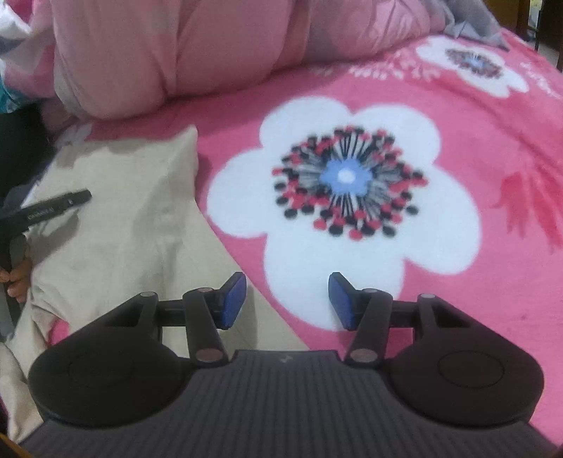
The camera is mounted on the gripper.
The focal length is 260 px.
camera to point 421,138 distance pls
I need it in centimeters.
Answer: About 20.8 cm.
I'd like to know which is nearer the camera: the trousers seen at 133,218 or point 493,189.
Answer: Point 493,189 is closer to the camera.
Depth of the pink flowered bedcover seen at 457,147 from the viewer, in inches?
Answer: The depth is 7.6 in.
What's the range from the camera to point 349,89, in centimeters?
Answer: Maybe 27.3 cm.
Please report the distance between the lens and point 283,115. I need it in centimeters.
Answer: Maybe 26.7 cm.
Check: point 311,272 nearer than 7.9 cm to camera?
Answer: No.
